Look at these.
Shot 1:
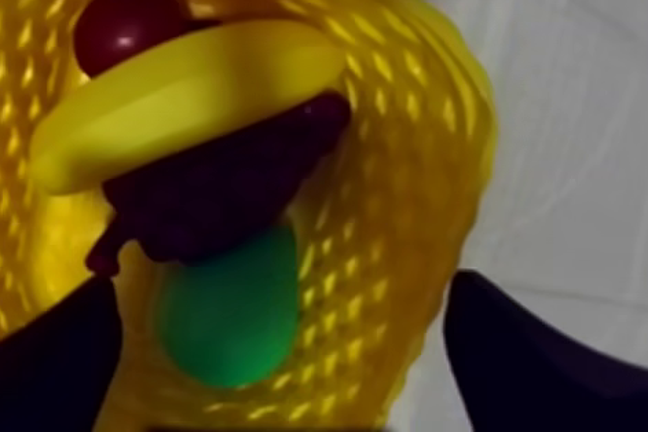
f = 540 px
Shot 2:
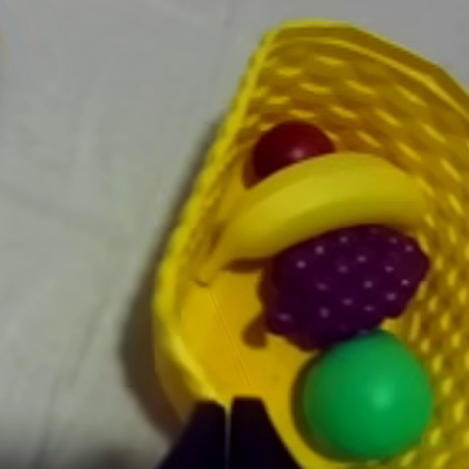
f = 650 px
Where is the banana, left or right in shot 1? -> left
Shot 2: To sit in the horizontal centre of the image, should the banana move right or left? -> left
